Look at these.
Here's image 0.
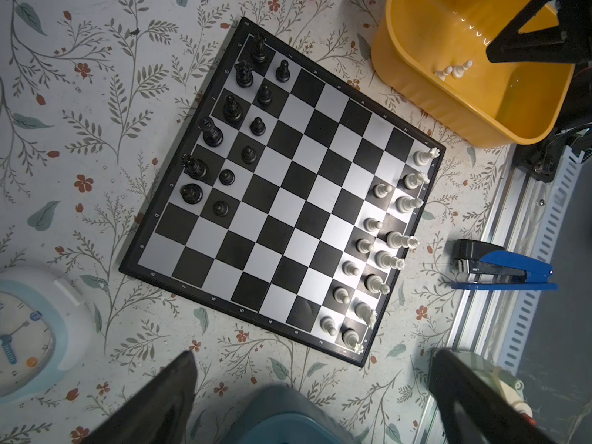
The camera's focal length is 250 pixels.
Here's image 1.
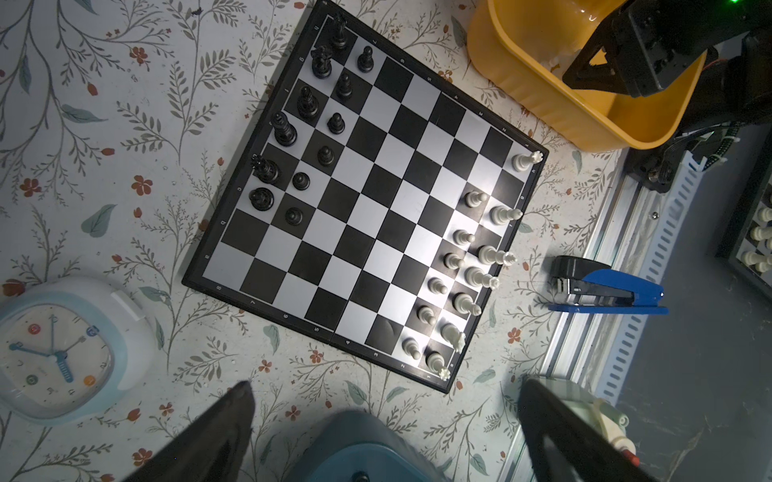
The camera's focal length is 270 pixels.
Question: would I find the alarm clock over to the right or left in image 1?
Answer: Left

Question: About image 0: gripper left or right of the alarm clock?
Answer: Right

